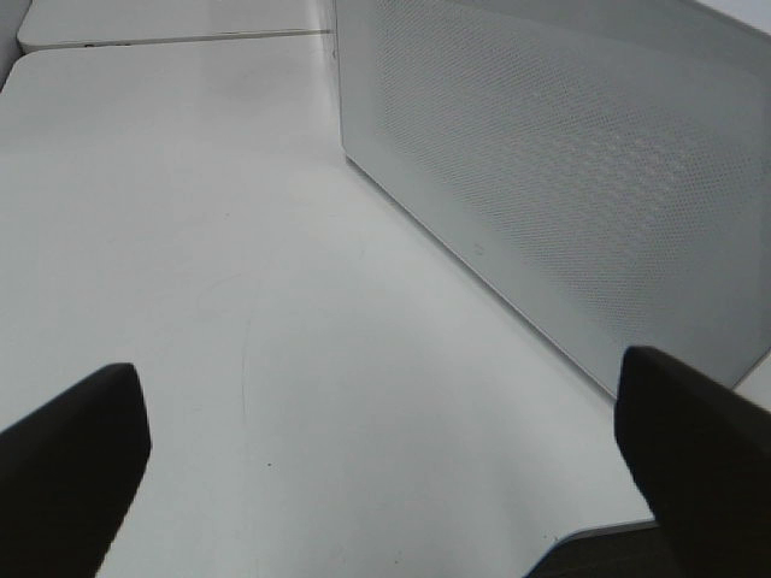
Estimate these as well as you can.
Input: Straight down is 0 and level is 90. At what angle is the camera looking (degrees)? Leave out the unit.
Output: 37
